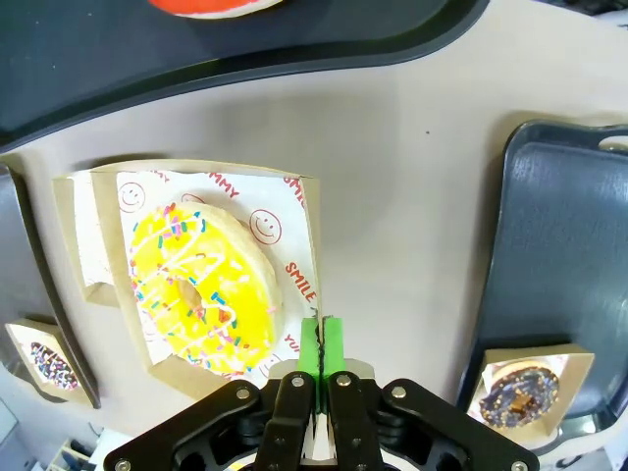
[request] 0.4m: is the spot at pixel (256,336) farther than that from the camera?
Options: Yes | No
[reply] No
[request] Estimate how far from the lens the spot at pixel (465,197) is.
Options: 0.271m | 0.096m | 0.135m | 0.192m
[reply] 0.271m
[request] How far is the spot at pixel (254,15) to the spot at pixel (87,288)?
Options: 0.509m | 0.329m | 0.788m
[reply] 0.329m
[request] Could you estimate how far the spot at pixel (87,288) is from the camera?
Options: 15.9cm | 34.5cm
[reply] 34.5cm
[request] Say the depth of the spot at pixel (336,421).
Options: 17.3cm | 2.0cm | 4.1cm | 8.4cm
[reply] 8.4cm
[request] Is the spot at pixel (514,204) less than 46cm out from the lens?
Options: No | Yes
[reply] Yes
